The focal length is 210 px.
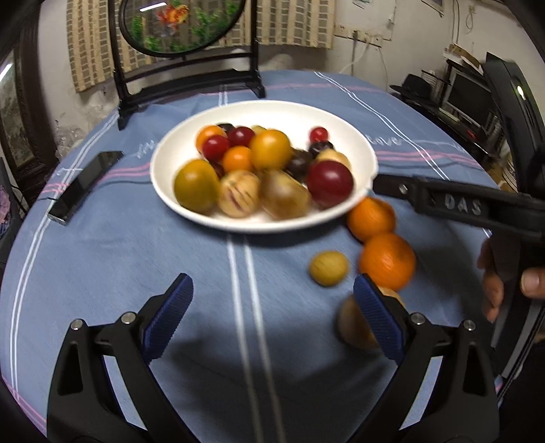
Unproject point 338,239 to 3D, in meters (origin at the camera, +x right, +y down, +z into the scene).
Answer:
(0.057, 0.020, 0.176)

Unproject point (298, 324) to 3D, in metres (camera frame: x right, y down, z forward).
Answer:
(0.018, 0.074, 0.129)

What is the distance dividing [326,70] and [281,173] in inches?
47.04

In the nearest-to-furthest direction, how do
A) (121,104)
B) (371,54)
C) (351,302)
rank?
1. (351,302)
2. (121,104)
3. (371,54)

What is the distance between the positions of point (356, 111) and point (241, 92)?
0.922 ft

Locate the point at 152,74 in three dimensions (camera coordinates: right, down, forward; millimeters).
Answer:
(-287, -336, 352)

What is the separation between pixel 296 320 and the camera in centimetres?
13.1

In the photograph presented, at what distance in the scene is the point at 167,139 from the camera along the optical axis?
230 millimetres

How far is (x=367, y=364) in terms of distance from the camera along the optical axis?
10.5cm

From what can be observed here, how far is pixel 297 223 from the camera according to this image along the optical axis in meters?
0.144

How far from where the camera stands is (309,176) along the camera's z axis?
6.59 inches

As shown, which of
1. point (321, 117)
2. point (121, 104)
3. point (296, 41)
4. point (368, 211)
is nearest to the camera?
point (368, 211)

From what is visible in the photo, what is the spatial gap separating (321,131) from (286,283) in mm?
188

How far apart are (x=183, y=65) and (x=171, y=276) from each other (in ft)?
1.556

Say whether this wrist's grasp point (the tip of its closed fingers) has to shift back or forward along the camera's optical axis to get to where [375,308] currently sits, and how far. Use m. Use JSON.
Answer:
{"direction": "back", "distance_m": 0.049}

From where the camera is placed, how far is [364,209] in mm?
163

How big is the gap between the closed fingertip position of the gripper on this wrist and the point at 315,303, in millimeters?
43

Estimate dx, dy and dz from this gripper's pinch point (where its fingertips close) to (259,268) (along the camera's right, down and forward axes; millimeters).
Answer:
(-10, 5, 26)

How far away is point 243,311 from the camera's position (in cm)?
13.5

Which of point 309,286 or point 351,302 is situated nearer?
point 351,302

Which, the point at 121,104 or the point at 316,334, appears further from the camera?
the point at 121,104

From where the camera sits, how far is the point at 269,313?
0.441 ft

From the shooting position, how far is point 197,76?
15.93 inches

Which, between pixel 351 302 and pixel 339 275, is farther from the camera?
pixel 339 275

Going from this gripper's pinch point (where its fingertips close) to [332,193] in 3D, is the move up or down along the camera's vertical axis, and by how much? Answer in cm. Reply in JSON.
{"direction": "up", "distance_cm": 5.2}

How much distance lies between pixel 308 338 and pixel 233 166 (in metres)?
0.157

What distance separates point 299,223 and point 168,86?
487 mm
